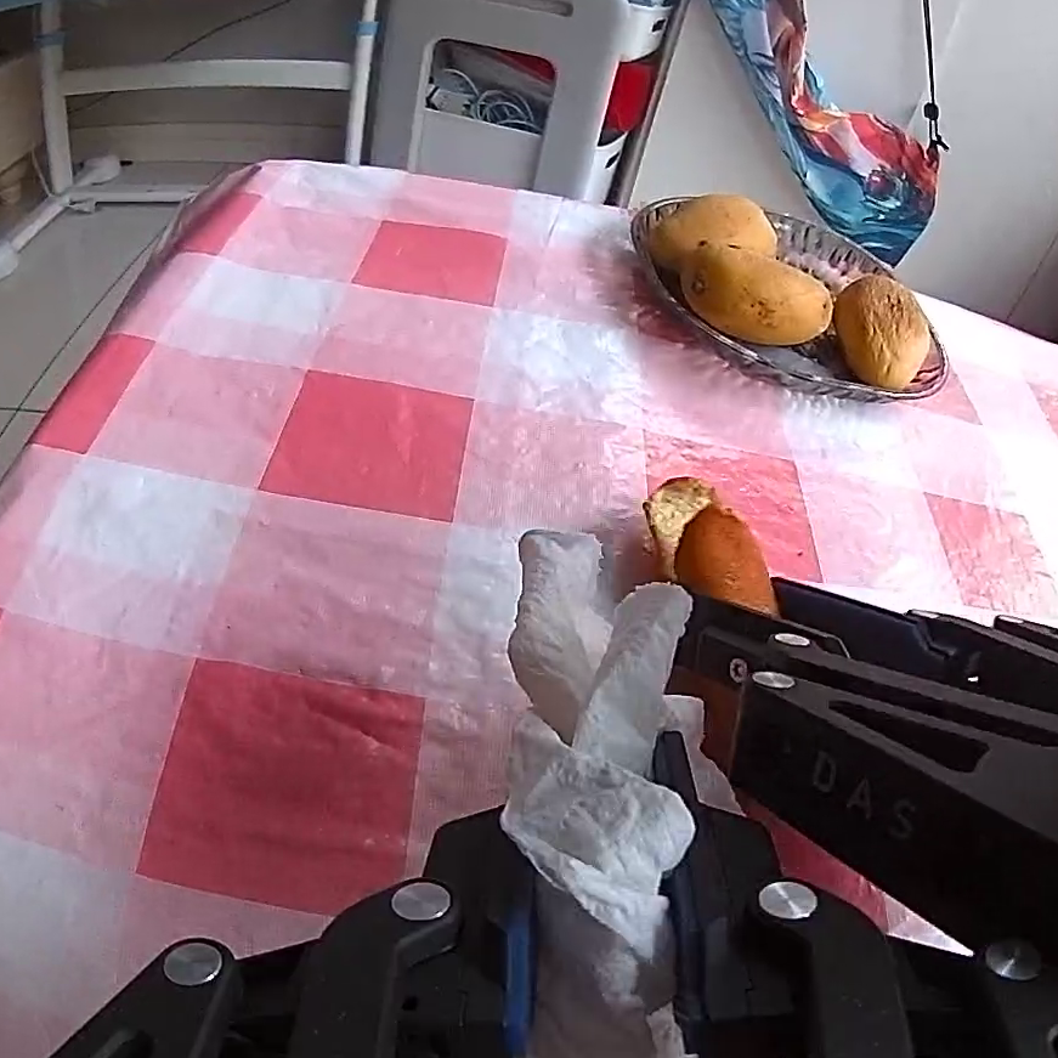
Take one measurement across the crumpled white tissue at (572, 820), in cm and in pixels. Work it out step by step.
Physical size ≈ 2.3 cm
Edges: (502, 821), (691, 820)
Size in the image = √((691 − 502)² + (821 − 820)²) = 189 px
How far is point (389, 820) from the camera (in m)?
0.145
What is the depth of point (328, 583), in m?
0.178
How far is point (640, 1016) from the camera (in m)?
0.074
